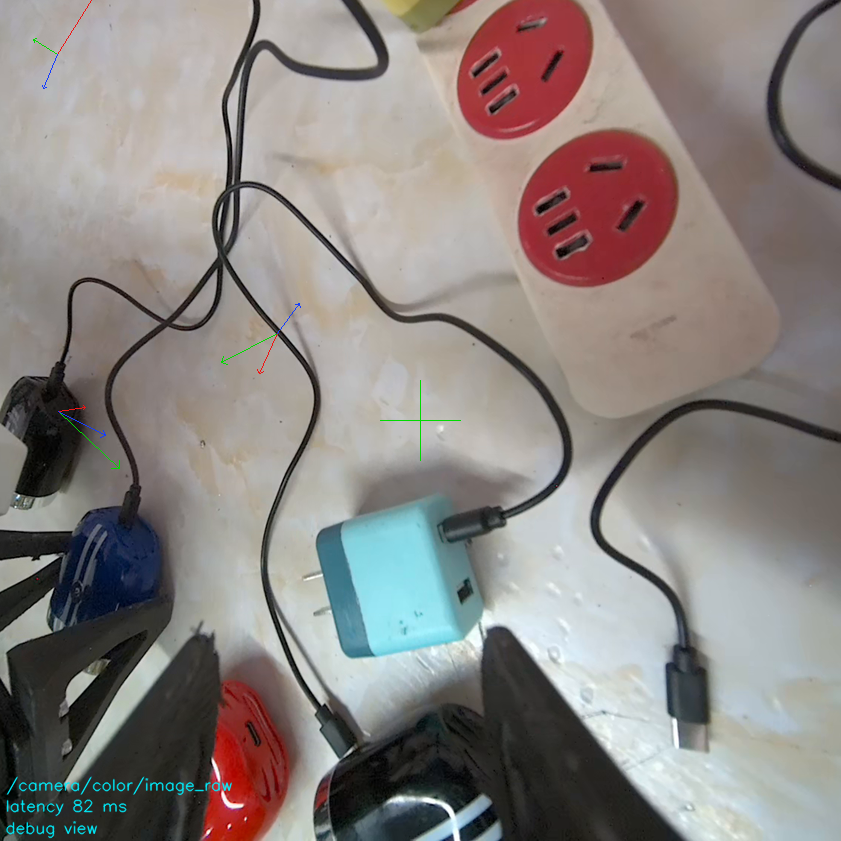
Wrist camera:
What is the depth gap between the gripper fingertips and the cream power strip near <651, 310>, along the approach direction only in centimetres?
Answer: 5.4 cm.
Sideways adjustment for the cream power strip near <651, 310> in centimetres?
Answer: 7.3 cm right.
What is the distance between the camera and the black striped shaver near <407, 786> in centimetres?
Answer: 15.3 cm.
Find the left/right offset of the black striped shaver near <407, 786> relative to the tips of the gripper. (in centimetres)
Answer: 1.7 cm right.
